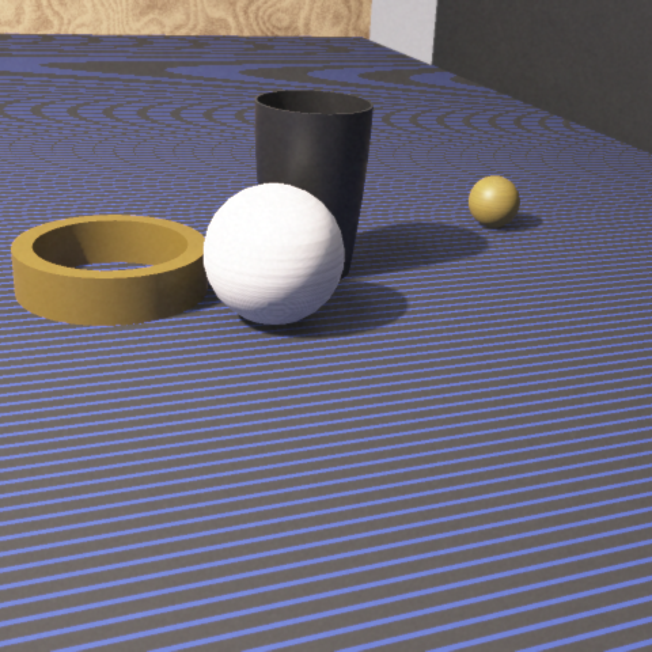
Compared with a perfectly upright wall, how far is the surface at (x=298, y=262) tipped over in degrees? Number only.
13
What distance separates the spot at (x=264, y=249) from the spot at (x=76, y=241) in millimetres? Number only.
141
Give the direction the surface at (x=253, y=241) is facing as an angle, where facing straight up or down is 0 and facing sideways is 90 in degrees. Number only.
63
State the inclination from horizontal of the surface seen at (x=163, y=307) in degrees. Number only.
90
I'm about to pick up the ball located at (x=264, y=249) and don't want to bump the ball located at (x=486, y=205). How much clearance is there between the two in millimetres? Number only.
163
